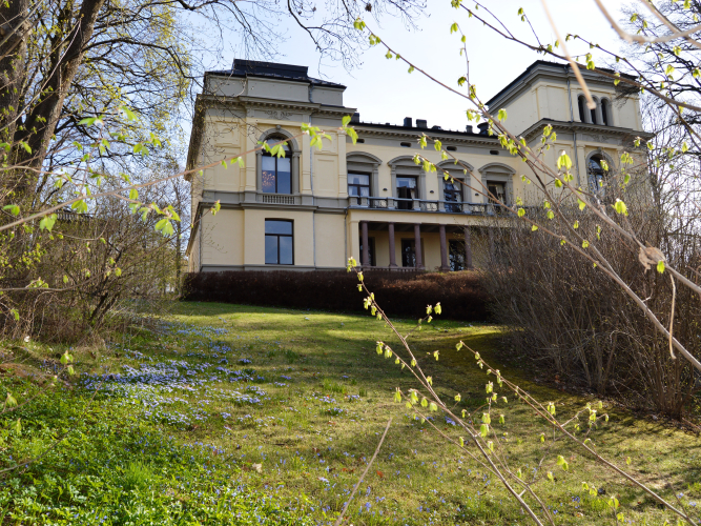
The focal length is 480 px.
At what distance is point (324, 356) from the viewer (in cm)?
1109

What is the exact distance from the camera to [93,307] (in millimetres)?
9046

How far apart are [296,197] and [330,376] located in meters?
20.5

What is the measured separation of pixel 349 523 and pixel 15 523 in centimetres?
273

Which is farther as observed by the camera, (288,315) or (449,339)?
(288,315)

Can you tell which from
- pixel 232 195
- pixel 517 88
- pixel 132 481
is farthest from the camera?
pixel 517 88

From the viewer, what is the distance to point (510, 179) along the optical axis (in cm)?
3491

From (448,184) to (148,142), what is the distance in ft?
108

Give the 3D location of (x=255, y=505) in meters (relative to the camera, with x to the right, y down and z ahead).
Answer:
(-0.89, 2.27, 4.48)

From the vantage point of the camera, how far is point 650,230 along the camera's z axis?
7.89 metres

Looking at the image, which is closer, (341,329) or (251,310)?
(341,329)

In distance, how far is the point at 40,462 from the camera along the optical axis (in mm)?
4472

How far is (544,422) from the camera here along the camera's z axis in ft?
24.9

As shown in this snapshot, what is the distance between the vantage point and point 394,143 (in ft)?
108

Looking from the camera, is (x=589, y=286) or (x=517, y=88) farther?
(x=517, y=88)

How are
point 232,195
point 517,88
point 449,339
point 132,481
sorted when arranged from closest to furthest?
point 132,481, point 449,339, point 232,195, point 517,88

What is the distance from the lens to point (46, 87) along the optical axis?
26.8 feet

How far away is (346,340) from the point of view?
13.4m

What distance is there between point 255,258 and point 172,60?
16.2 m

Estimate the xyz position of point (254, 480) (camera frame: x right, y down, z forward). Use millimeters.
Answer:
(-990, 2248, 4953)

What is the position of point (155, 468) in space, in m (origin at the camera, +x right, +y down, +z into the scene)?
(-1.94, 2.04, 4.75)

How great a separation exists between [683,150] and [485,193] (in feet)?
4.21

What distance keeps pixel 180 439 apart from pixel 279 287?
1607 cm
